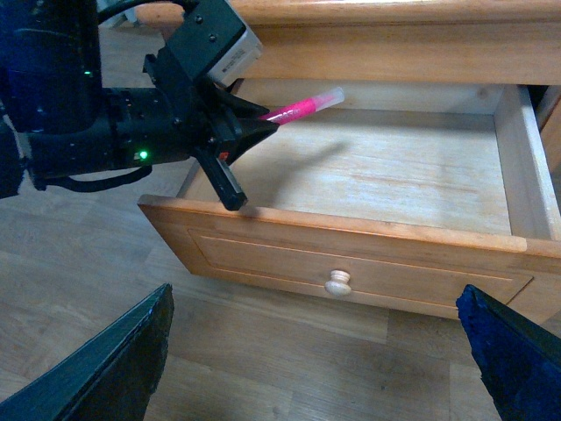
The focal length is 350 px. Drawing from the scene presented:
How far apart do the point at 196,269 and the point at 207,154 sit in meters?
0.18

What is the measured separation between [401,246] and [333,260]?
0.06m

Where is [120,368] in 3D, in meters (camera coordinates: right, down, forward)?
(-0.033, 0.032, 0.071)

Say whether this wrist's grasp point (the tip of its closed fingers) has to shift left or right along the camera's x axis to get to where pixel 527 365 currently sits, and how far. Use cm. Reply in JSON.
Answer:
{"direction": "right", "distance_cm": 4.6}

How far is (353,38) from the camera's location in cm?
33.7

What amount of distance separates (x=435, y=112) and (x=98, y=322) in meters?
0.71

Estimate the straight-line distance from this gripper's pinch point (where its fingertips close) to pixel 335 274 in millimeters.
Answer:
217

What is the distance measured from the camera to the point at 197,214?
11.70 inches

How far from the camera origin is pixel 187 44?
8.91 inches

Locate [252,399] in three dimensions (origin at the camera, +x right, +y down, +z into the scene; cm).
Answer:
(-4.6, 29.9, 56.2)

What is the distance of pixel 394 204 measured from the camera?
0.39 meters

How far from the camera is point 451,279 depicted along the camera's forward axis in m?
0.28

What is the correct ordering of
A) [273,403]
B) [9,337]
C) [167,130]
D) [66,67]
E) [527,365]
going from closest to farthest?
1. [527,365]
2. [66,67]
3. [167,130]
4. [273,403]
5. [9,337]

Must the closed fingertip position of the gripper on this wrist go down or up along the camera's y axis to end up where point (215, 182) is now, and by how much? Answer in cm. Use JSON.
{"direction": "up", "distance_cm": 4.6}

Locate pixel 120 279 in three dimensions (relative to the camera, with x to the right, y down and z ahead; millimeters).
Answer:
(-344, 138, 744)

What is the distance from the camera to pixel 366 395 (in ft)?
1.78

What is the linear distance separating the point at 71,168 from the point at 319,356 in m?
0.49

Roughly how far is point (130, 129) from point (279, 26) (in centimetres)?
19.8

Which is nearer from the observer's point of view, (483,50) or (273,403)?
(483,50)

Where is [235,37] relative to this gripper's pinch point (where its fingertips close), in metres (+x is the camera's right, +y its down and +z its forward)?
(-0.036, -0.133, 0.116)

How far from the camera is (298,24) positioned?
337 mm

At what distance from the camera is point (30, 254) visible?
81.6 cm

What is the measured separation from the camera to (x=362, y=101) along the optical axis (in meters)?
0.47

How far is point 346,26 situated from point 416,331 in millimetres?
486

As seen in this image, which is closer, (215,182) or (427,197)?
(215,182)

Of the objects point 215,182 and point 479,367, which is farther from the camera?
point 215,182

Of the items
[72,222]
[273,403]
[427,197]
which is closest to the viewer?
[427,197]
